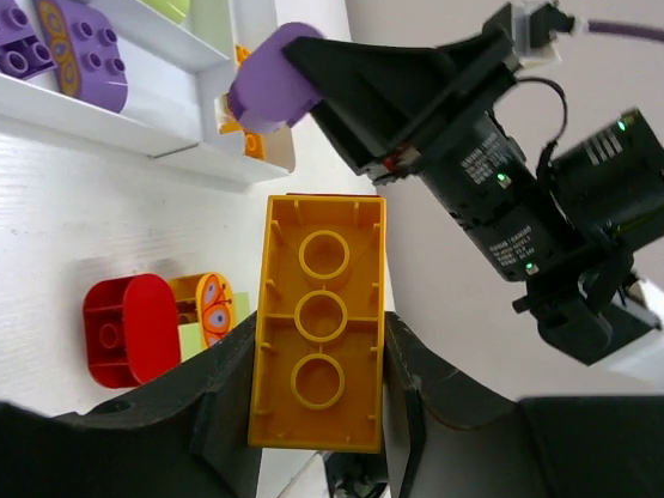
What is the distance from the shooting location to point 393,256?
2.720 feet

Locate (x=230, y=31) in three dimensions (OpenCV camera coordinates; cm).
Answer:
(-7.7, -16.6, 36.6)

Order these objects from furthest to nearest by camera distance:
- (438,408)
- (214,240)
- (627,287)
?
(214,240), (627,287), (438,408)

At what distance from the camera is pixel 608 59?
0.68 meters

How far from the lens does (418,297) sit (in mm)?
817

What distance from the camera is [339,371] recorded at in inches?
4.52

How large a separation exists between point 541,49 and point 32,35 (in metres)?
0.28

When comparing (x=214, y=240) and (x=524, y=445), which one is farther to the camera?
(x=214, y=240)

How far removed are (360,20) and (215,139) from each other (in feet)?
1.85

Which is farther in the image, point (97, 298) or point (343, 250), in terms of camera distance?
point (97, 298)

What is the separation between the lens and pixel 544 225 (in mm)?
286

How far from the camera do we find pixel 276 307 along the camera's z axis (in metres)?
0.13

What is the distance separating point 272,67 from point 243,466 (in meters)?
0.22

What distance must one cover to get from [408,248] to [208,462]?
0.76 meters

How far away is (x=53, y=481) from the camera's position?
0.04 meters

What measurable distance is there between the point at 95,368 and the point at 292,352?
0.18 meters

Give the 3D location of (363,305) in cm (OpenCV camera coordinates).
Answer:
(0.9, 1.5, 12.6)

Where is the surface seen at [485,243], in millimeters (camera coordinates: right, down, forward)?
(100, -3, 301)

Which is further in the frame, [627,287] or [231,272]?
[231,272]

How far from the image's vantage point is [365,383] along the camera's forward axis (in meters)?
0.12

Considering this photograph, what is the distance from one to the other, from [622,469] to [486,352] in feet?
2.64

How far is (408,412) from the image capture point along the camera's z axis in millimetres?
78

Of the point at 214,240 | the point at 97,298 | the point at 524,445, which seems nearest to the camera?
the point at 524,445
